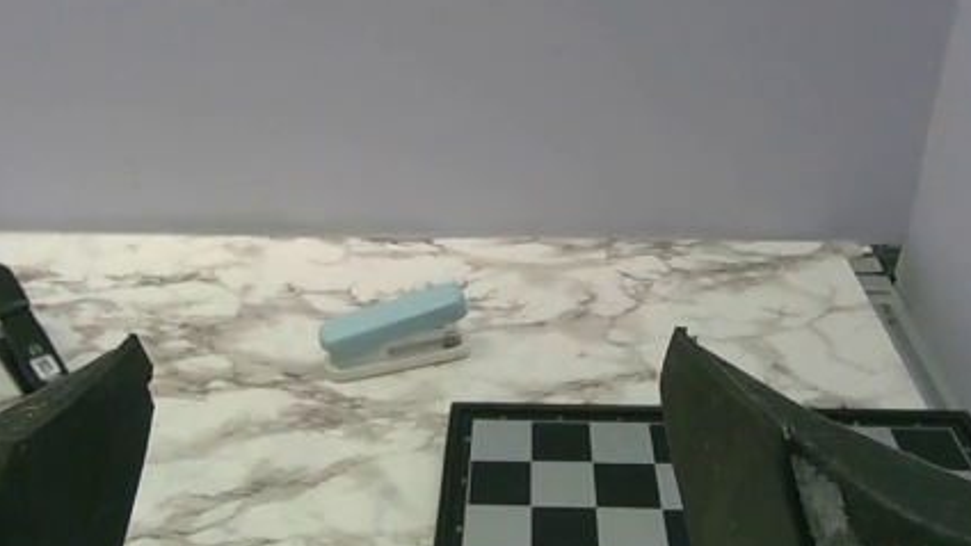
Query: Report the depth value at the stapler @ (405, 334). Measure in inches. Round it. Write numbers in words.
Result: Twenty-five inches.
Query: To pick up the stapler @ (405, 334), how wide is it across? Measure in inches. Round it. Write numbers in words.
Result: Two inches.
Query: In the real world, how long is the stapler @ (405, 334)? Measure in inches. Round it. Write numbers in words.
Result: Four inches.
